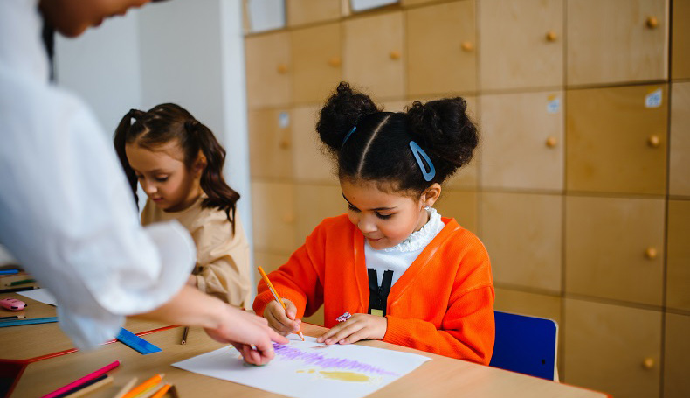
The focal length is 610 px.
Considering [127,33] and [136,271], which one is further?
[127,33]

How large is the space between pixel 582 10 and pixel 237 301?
1638 millimetres

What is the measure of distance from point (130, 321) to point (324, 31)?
210 cm

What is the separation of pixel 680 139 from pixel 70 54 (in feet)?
10.0

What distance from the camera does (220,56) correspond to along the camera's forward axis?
3373mm

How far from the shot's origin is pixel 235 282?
1.71 metres

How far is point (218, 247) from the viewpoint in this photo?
1765mm

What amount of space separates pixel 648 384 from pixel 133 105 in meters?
3.14

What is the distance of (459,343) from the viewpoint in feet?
3.92

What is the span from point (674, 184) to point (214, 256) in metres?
1.57

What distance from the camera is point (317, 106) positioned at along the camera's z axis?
10.2ft

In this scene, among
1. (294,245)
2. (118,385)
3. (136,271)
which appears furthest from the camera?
(294,245)

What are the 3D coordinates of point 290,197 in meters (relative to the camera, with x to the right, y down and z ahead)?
(-0.30, -0.01, 3.32)

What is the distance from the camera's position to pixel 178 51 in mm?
3604

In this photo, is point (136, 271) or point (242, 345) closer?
point (136, 271)

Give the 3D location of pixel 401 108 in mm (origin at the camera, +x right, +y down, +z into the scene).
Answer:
(259, -414, 2818)

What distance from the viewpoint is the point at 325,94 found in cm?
311

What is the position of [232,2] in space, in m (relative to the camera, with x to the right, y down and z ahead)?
(-0.62, -1.09, 3.40)

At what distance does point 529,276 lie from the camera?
2.49 m

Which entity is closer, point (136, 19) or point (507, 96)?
point (507, 96)

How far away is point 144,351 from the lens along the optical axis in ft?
3.65

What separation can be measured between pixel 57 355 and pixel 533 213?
1866mm

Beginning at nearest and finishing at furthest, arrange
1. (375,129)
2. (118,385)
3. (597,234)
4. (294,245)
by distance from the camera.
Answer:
(118,385), (375,129), (597,234), (294,245)
